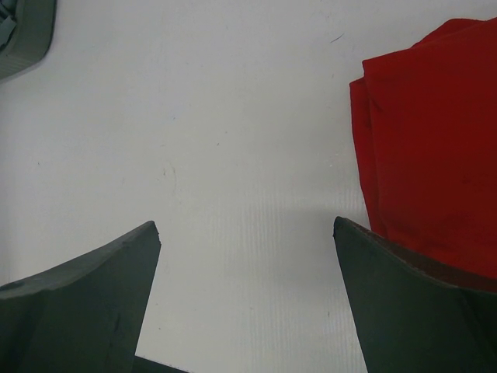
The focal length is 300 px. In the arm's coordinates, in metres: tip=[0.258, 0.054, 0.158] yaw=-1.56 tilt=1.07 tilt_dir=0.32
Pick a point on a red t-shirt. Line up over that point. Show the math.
Red t-shirt: pixel (435, 140)
Going straight down, the gripper lands at: (326, 224)
Offset right in the image ≈ 0.089 m
Offset up in the image ≈ 0.060 m
Image right, in the arm's axes = (cos(yaw), sin(yaw)) = (cos(-1.56), sin(-1.56)) = (0.011, -1.000)
Image up, in the arm's axes = (-sin(yaw), cos(yaw)) = (1.000, 0.011)
Move = offset right * image right + offset up * image up = 0.089 * (0.011, -1.000) + 0.060 * (1.000, 0.011) = (0.061, -0.088) m
Target = tip + move = (0.258, 0.054) + (0.061, -0.088) = (0.319, -0.034) m
Length of the move = sqrt(0.061^2 + (-0.088)^2) = 0.107 m
Lined up already (within 0.02 m)? 0.107 >= 0.02, so no
